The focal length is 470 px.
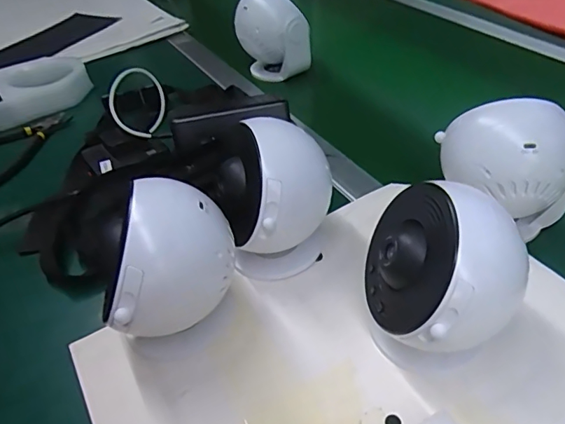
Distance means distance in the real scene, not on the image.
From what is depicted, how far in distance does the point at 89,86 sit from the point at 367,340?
59.6 cm

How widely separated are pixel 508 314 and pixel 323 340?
13.6 cm

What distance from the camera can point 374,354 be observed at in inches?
13.35

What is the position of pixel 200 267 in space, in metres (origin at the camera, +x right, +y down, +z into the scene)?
(-0.053, 0.036, 0.313)

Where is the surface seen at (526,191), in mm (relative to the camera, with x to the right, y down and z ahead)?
(190, -16, 355)

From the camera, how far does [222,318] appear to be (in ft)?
1.196

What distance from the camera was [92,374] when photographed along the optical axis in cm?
35.8

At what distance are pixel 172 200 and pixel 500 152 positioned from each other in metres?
0.246

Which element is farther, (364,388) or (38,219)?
(38,219)

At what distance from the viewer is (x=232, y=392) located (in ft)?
1.076

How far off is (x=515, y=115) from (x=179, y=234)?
263 mm

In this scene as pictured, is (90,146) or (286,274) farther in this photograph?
(90,146)

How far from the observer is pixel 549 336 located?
325 mm

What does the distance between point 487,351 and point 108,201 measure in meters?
0.364

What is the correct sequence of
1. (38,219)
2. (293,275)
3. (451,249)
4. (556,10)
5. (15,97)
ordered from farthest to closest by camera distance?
(556,10) → (15,97) → (38,219) → (293,275) → (451,249)

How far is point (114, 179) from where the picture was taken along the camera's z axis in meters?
0.483

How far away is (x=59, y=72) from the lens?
2.305 feet

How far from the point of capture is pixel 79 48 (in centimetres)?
87.0

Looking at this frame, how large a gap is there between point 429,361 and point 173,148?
0.343 metres

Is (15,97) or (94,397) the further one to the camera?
(15,97)

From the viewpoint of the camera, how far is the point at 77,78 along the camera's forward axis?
70.9cm

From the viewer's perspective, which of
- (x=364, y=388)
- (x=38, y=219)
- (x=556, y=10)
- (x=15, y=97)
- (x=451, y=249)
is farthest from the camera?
(x=556, y=10)

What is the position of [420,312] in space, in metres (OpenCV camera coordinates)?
(0.079, 0.058, 0.266)
